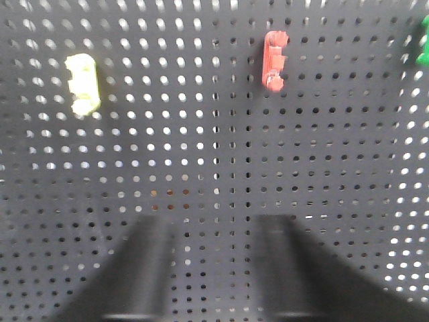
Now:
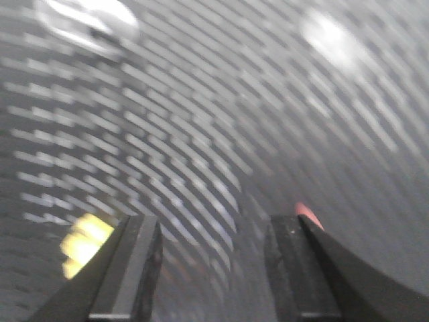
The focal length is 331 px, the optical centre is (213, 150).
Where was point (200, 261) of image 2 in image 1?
[175, 81]
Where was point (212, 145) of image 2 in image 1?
out of view
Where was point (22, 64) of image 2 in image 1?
out of view
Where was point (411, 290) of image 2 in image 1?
on the gripper
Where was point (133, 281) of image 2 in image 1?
on the gripper
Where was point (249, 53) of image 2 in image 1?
out of view
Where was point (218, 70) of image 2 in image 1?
out of view
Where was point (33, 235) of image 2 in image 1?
[25, 82]
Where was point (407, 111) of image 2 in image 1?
out of view
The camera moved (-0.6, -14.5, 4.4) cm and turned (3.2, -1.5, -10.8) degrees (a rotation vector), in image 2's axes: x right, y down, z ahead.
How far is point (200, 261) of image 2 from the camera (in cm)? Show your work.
Same point in image 1: (175, 81)
Lens distortion: small
Corrected for the turn = (175, 81) rotated by (-3.2, 1.5, 10.8) degrees = (196, 95)
Shift in y = 95 − 261 = -166 px
Pixels from centre = 95 − 150 = -55 px
Depth = (focal length × move down − pixels from centre × move ahead) ÷ shift = (331 × (-14.5) − (-55) × 4.4) ÷ (-166) = (-4799.5 − (-242)) ÷ (-166) = -4557.5 ÷ (-166) = 27.5 cm
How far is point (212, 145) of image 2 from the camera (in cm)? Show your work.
Same point in image 1: out of view, so can't triangulate
Depth ≈ 25.2 cm
